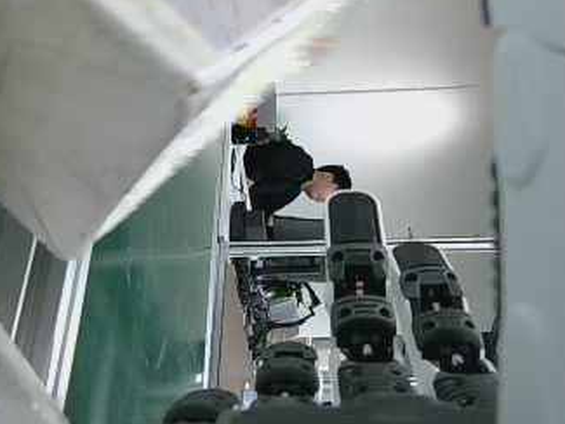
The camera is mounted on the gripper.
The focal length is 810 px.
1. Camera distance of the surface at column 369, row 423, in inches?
3.7 inches
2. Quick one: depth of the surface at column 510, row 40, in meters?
0.078 meters
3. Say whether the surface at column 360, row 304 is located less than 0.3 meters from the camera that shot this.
yes
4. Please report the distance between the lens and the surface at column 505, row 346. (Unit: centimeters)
8.0 centimeters
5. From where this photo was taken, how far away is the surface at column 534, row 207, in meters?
0.075 meters
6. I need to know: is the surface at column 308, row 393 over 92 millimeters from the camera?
yes
